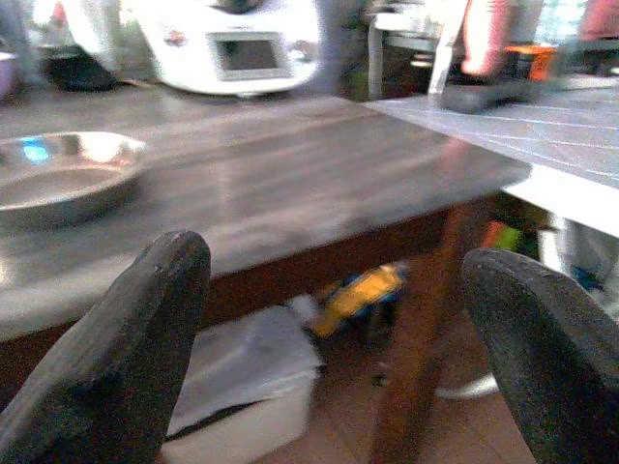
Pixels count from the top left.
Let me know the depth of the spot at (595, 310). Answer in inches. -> 2.7 in.
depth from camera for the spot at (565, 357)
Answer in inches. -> 2.6 in.
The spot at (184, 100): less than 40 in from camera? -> Yes.
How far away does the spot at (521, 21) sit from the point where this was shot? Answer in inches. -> 33.0 in.
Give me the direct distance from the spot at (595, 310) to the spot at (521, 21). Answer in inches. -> 38.8 in.
